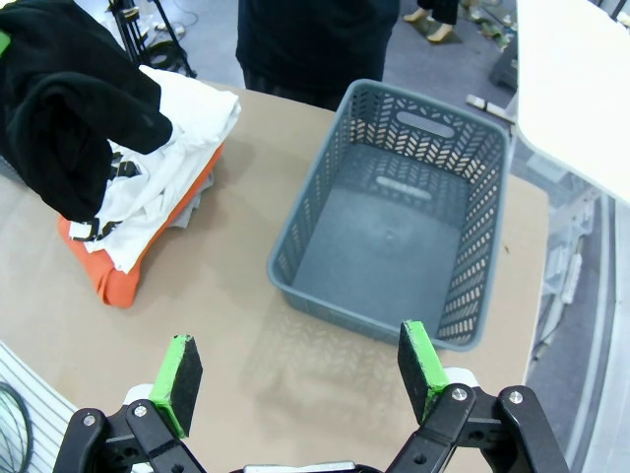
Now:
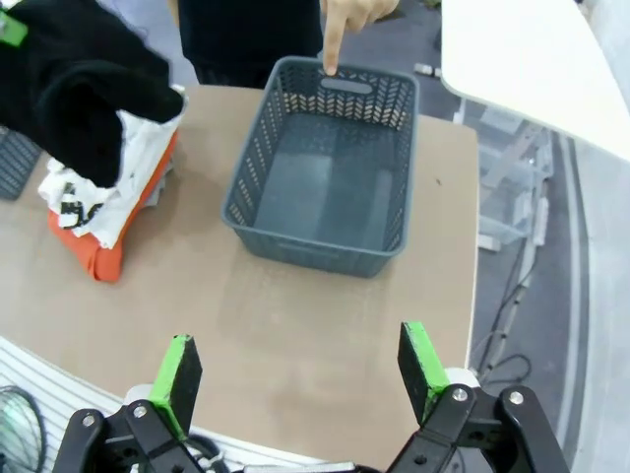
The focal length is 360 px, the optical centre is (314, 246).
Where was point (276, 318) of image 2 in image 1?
[309, 385]
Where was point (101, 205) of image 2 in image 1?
[120, 222]
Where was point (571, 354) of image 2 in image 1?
[579, 417]
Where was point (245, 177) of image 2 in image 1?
[299, 222]
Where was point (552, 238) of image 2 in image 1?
[580, 297]
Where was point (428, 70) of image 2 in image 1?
[481, 103]
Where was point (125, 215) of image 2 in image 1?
[148, 236]
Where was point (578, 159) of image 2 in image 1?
[617, 217]
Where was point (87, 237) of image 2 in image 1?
[100, 255]
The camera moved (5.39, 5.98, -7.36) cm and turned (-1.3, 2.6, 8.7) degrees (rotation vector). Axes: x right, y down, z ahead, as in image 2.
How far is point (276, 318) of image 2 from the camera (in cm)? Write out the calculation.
Match in image 1: (309, 385)
Lens distortion: too large to triangulate
Depth by eye ≈ 49.7 cm
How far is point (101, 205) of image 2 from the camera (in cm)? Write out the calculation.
Match in image 1: (120, 222)
Lens distortion: too large to triangulate
Depth by eye ≈ 47.2 cm
